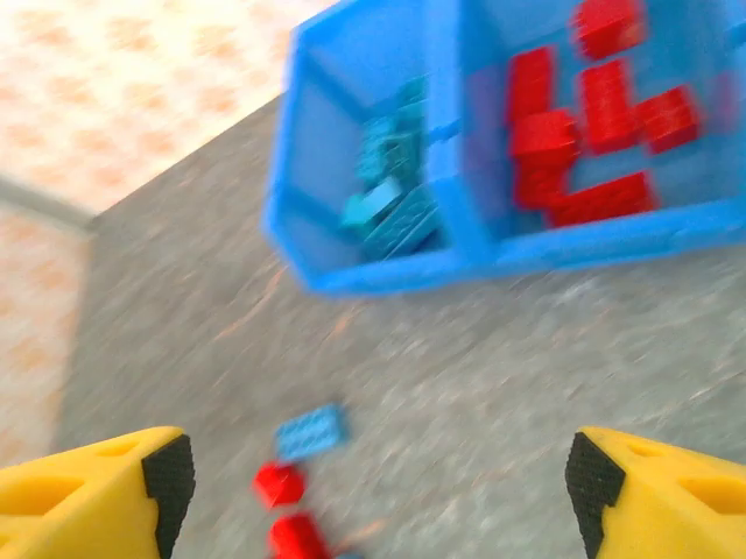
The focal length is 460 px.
If someone pokes the left side of the small blue lego at pixel <315, 431> from the camera's perspective, does it slide farther or closer with respect to the red lego at pixel <669, 117>?
=> closer
Along the image's horizontal, which way should someone push the small blue lego at pixel <315, 431> to move it toward the red lego at pixel <669, 117>, right or left?
=> right
